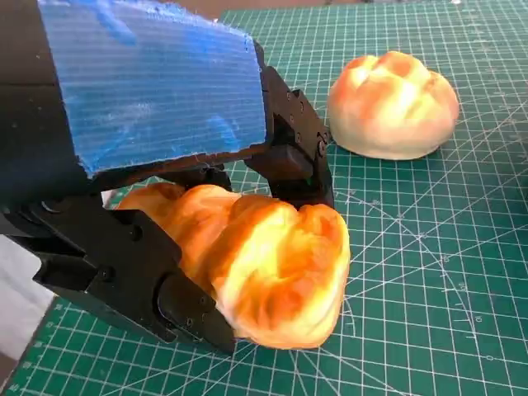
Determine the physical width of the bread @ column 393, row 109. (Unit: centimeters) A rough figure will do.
8 cm
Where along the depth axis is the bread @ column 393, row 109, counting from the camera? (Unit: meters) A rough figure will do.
0.18 m
